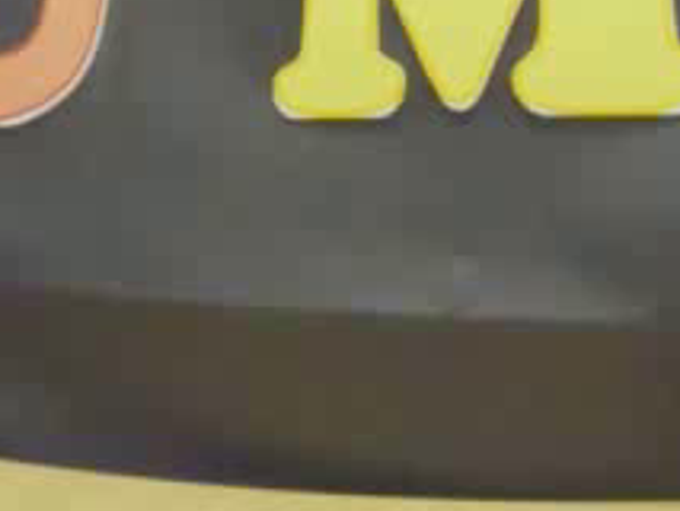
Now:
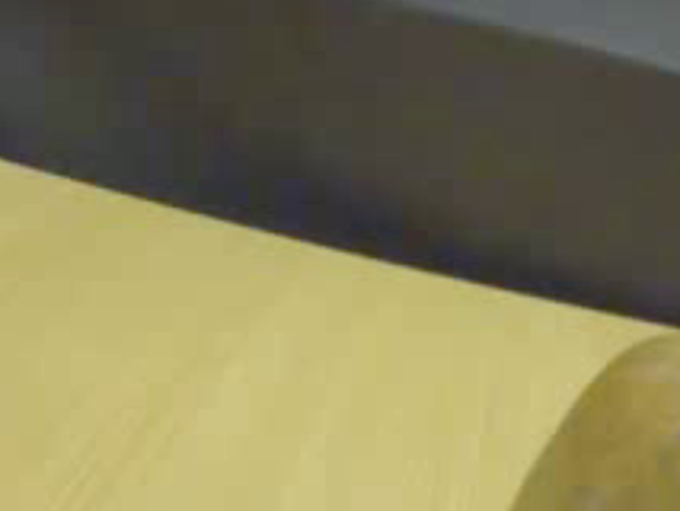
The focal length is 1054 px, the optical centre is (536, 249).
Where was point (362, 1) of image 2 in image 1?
[210, 305]
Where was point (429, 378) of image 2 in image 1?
out of view
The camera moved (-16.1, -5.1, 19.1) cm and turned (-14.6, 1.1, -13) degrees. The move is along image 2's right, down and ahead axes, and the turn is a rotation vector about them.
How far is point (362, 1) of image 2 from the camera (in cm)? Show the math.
Same point in image 1: (210, 305)
Lens distortion: too large to triangulate
Estimated depth ≈ 63.8 cm
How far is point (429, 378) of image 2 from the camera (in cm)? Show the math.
Same point in image 1: out of view, so can't triangulate
Estimated depth ≈ 51.8 cm
